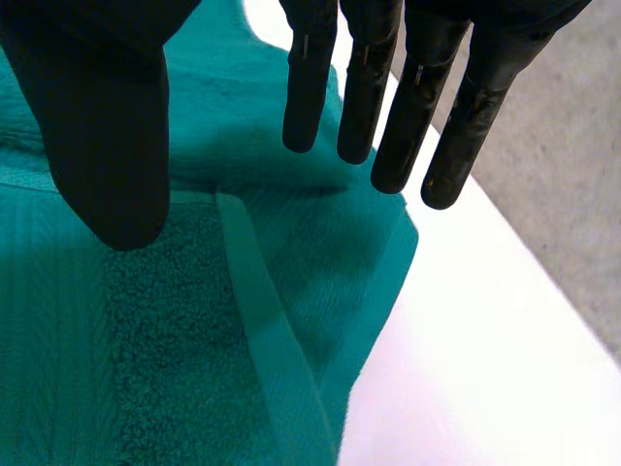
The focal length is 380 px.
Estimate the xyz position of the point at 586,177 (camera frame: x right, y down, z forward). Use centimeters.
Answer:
(32.7, -6.2, 44.3)

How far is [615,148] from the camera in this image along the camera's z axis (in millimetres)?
420

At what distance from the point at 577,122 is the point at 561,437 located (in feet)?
1.104

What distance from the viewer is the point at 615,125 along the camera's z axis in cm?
41.5

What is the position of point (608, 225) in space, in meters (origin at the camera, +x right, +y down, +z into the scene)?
(0.354, -0.005, 0.444)

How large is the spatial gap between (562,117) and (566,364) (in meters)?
0.275

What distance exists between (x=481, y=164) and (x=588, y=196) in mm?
125

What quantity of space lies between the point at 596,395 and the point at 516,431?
18.5cm

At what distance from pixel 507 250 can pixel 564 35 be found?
24.6 centimetres

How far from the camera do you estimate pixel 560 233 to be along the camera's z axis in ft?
1.559

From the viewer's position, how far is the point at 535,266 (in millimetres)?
470

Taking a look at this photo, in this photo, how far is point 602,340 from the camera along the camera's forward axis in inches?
18.92

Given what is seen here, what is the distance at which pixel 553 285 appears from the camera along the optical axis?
0.471 meters

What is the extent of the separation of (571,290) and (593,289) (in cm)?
2.2

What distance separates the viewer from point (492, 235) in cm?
43.7

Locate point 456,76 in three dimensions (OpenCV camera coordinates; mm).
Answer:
(192, -198, 489)

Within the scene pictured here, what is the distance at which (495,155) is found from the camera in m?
0.493

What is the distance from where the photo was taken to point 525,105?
1.504 ft
